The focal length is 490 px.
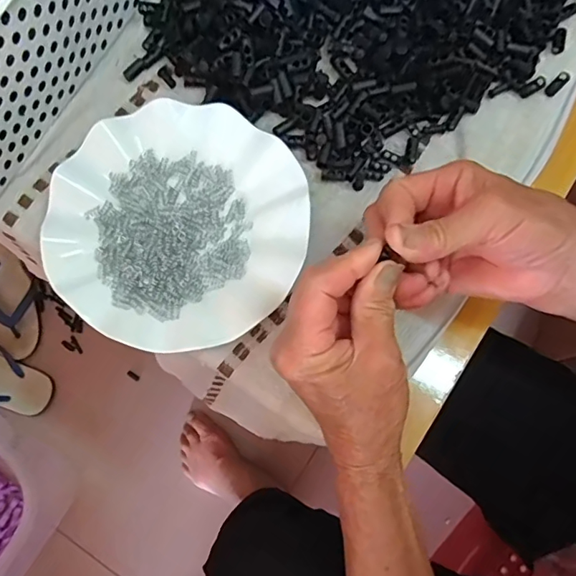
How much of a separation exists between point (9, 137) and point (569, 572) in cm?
51.1

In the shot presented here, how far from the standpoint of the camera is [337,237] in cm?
38.0

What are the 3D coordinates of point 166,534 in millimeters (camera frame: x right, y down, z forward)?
(-198, 404, 747)

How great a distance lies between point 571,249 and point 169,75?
1.020 feet

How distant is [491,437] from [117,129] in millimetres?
415

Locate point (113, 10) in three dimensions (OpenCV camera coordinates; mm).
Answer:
(-134, -209, 387)

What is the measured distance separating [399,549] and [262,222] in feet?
0.775

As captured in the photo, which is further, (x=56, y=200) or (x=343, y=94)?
(x=343, y=94)

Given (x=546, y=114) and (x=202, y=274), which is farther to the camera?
(x=546, y=114)

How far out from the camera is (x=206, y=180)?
14.86 inches

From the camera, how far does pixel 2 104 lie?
1.059ft

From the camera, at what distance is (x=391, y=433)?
28.2 cm

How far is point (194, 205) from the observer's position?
0.370 m

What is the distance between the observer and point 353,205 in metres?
0.389

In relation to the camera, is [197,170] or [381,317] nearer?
[381,317]

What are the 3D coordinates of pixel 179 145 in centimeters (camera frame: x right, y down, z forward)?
(-8.4, -10.7, 37.9)

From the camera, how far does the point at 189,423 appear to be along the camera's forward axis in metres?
0.783

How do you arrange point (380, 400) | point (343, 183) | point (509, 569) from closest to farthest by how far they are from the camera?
point (380, 400)
point (343, 183)
point (509, 569)

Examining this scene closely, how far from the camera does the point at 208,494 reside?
2.487 feet

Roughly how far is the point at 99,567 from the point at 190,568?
0.476ft

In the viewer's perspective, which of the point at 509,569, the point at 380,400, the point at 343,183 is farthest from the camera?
the point at 509,569

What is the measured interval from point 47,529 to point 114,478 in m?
0.132

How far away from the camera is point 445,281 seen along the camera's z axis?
1.002 feet
